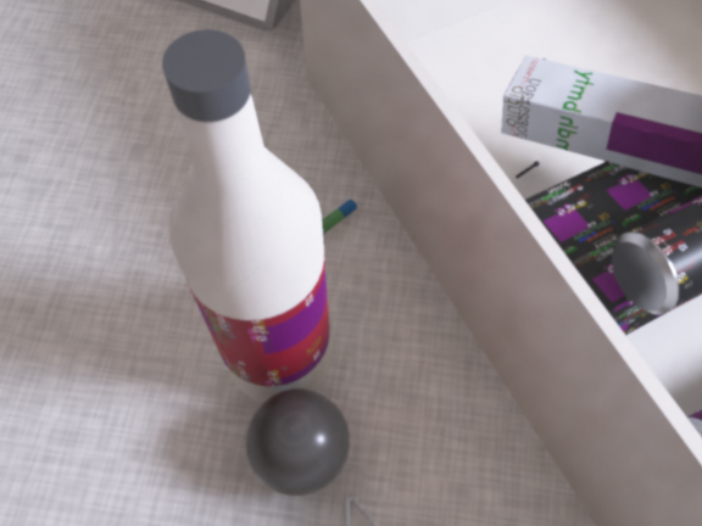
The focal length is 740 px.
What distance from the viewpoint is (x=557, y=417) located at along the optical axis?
0.46 m

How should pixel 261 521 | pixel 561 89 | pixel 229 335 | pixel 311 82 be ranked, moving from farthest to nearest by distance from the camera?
1. pixel 311 82
2. pixel 561 89
3. pixel 261 521
4. pixel 229 335

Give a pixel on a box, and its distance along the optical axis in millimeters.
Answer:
(623, 123), 498 millimeters

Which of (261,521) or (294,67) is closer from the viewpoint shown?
(261,521)

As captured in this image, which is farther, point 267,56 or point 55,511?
point 267,56

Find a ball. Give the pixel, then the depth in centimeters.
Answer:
(297, 442), 44.0 centimeters

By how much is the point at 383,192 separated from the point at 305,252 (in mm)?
246

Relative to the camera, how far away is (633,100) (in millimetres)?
509

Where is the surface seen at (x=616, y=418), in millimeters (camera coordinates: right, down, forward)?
(140, 82, 387)

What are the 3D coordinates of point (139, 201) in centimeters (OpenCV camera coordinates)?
(-17.0, -4.9, 59.6)

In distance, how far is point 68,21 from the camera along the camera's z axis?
687mm

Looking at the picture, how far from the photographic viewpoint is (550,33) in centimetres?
67.5

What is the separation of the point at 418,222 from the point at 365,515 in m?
0.21

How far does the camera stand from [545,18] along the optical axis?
68.4 cm

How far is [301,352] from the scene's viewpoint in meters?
0.45

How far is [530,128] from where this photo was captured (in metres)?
0.54

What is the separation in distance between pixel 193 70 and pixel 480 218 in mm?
222

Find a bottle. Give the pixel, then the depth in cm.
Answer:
[245, 227], 33.0 cm

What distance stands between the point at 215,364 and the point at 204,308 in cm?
14.5

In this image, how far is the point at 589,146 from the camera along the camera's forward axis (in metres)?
0.53
